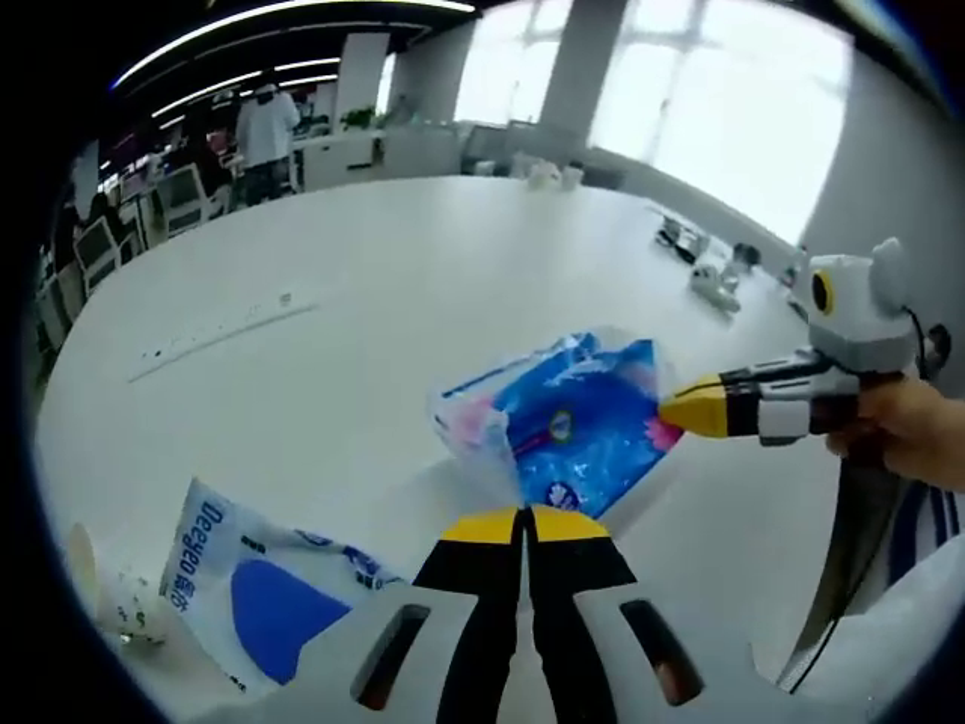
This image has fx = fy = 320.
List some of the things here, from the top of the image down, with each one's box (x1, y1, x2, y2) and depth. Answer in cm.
1. white paper cup: [561, 166, 584, 192], 97.1 cm
2. white blue plastic package: [430, 327, 682, 519], 16.5 cm

